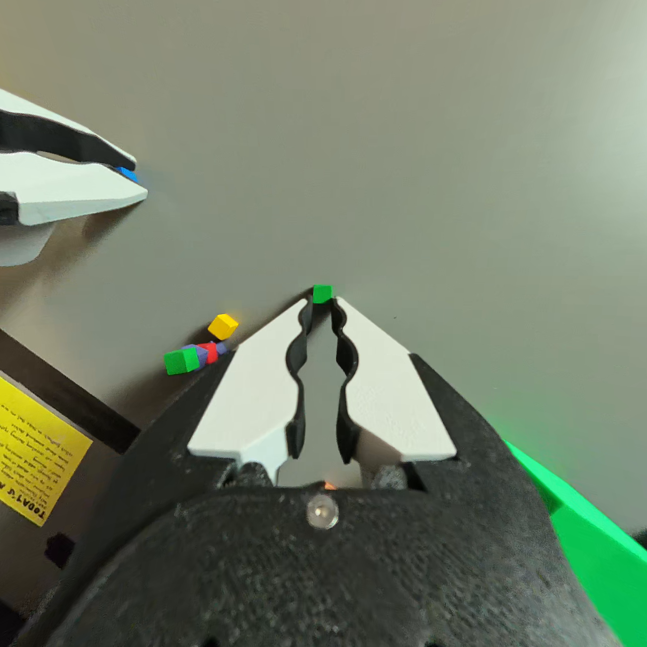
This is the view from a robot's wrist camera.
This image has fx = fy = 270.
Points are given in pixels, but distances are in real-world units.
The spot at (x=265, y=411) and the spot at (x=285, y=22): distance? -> Around 7.7 inches, point to point.
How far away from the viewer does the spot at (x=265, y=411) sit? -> 2.9 inches or so.
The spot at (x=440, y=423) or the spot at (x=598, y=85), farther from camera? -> The spot at (x=598, y=85), by depth.
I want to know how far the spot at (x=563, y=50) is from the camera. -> Maybe 5.2 inches.
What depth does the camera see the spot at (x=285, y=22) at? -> About 5.6 inches from the camera.
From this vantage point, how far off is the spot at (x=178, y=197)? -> 6.2 inches or so.
